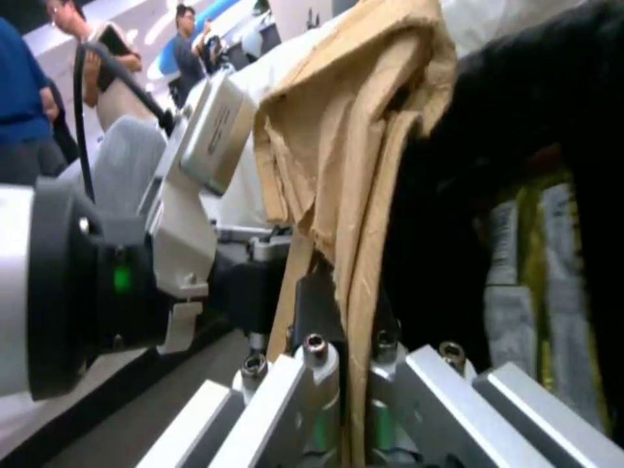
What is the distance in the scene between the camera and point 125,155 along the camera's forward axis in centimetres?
60.0

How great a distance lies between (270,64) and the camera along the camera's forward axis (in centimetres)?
65.0

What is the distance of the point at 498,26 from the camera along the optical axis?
70.2 cm

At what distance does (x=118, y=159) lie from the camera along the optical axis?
0.60 m

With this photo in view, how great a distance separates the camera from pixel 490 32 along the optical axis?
27.29 inches

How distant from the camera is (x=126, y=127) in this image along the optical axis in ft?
2.02
